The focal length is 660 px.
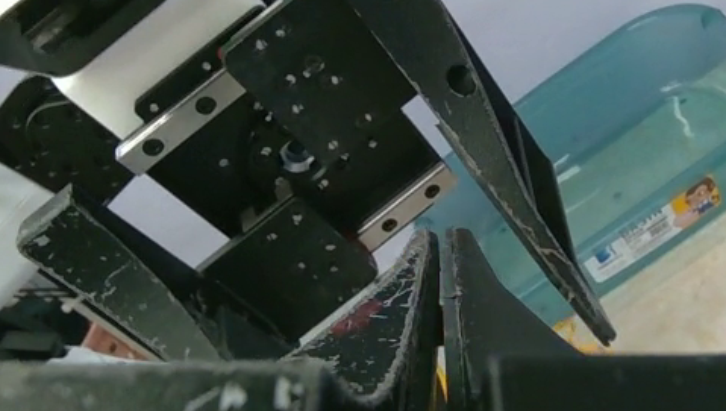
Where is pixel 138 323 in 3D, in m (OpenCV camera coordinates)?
(-0.062, 0.032, 0.198)

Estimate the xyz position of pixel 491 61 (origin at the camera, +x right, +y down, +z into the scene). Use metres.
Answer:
(0.136, -0.152, 0.672)

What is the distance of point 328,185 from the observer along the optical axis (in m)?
0.221

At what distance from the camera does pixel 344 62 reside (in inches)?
7.59

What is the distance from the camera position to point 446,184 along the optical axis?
0.766 feet

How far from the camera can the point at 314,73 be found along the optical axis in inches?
7.58

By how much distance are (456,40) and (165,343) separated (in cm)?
11.8

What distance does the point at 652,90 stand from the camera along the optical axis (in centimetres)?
66.4

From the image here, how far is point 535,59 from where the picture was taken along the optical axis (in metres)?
0.675

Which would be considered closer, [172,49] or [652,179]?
[172,49]

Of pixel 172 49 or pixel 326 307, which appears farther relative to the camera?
pixel 326 307

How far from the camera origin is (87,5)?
0.541 ft

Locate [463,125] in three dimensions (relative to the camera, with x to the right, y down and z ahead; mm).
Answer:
(28, -22, 179)

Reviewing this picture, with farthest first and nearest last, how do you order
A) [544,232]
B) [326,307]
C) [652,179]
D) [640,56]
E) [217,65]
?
1. [640,56]
2. [652,179]
3. [326,307]
4. [217,65]
5. [544,232]

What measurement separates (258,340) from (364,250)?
0.045m

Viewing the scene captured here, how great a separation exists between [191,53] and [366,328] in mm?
126

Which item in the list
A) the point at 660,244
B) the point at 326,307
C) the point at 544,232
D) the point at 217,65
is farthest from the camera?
the point at 660,244

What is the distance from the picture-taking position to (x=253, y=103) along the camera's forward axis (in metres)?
0.207

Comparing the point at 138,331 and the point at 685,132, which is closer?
the point at 138,331

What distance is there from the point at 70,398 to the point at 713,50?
2.254ft

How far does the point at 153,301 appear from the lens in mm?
196

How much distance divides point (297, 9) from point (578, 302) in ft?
0.363

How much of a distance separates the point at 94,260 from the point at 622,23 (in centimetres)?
62.4
